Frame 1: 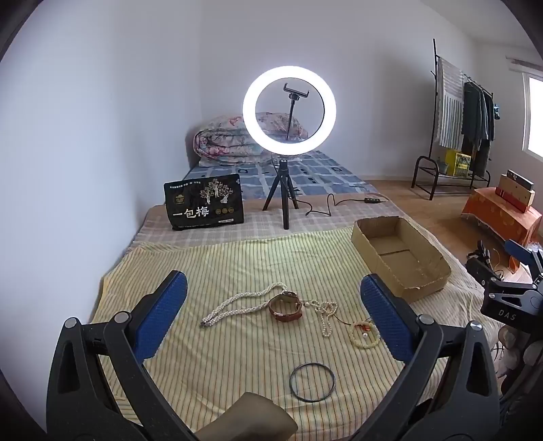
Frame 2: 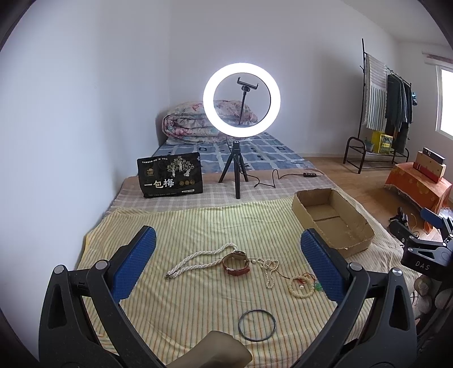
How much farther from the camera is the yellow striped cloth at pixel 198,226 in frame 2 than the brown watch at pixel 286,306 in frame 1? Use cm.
10.8
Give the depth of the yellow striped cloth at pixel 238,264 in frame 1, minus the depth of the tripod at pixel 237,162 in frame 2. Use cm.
-15.5
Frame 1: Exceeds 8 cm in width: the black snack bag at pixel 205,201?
yes
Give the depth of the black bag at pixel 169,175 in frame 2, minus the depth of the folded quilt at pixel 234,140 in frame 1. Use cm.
-64.1
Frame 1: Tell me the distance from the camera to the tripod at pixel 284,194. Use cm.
62.4
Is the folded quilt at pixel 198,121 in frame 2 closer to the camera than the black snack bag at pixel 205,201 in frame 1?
no
